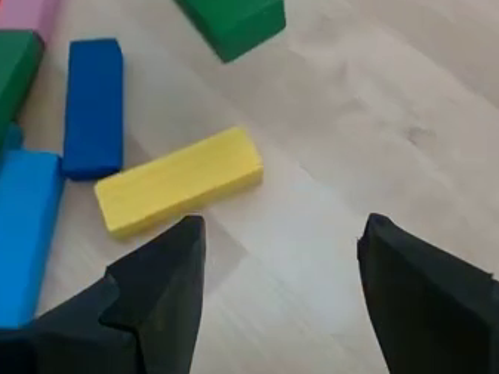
Do we move right or left to line up with the green block at (231,5)? Use a full sentence.
Answer: The green block at (231,5) lies to the gripper's left.
Do we move right or left to line up with the yellow block at (166,187)? Use a full sentence.
Answer: The yellow block at (166,187) lies to the gripper's left.
Determine the axial distance between the fingertips and the green block at (231,5). Use a full sentence.
Answer: The fingertips would come level with the green block at (231,5) after a forward move of 0.056m.
Work out whether, in its camera frame, the gripper shifts up or down to point straight at the green block at (231,5). Use a full sentence.
Answer: Going by the hand-eye camera, the hand must shift toward the green block at (231,5) up.
